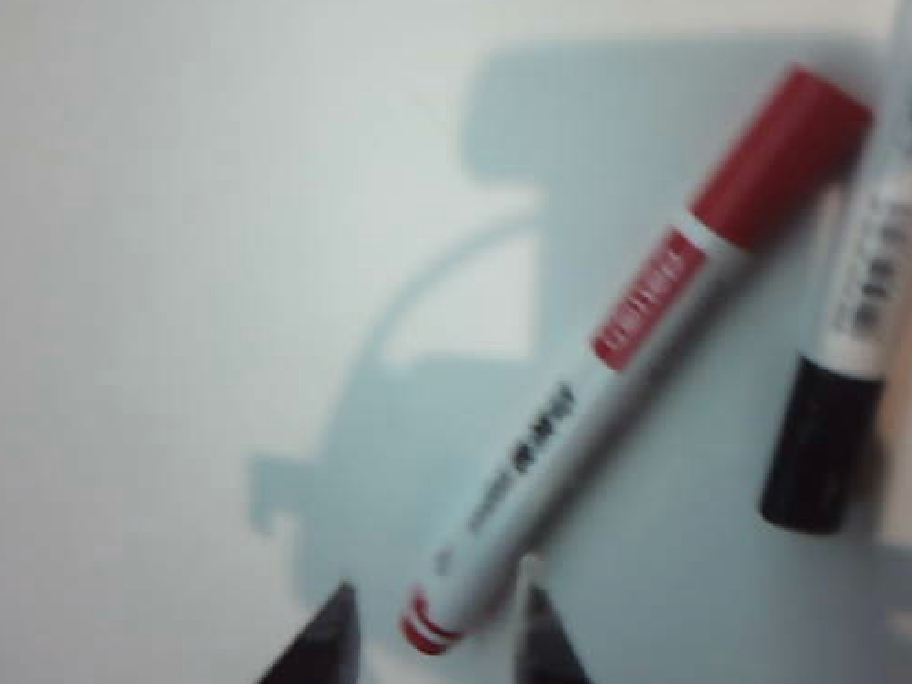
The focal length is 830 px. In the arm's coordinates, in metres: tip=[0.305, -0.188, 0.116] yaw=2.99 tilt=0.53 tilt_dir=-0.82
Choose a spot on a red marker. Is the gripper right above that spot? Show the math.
Red marker: pixel (643, 347)
Where the gripper would land: (634, 417)
Gap right in the picture ≈ 0.003 m
Gap up in the picture ≈ 0.016 m
Picture right, in the arm's axes = (cos(yaw), sin(yaw)) = (cos(2.99), sin(2.99)) = (-0.989, 0.151)
Picture up, in the arm's axes = (-sin(yaw), cos(yaw)) = (-0.151, -0.989)
Move = gap right × picture right + gap up × picture up = 0.003 × (-0.989, 0.151) + 0.016 × (-0.151, -0.989) = (-0.005, -0.015) m
Goal = tip + move = (0.305, -0.188) + (-0.005, -0.015) = (0.300, -0.203) m
Length of the move = √((-0.005)² + (-0.015)²) = 0.016 m
Lined up (within 0.02 m)? 0.016 < 0.02, so yes
